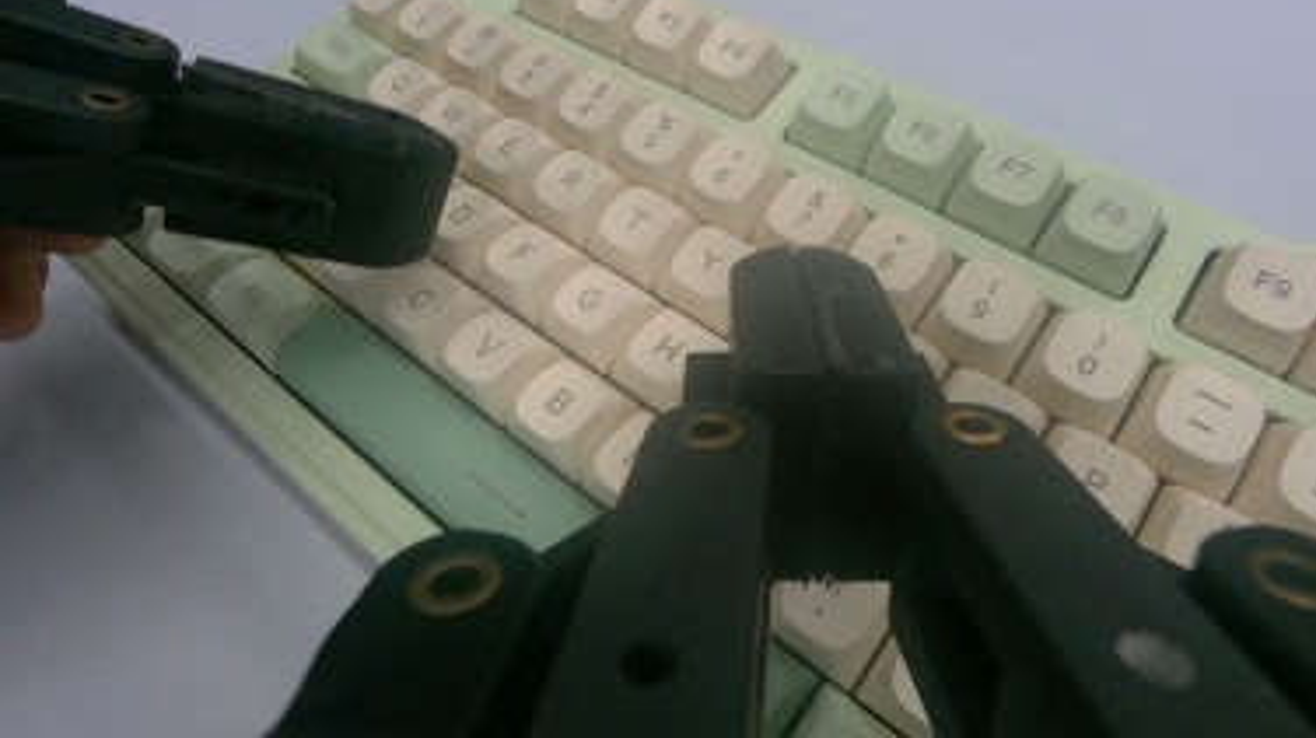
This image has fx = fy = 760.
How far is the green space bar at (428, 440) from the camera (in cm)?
13.0
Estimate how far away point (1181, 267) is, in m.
0.140
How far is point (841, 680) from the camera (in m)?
0.110
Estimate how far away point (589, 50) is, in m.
0.185
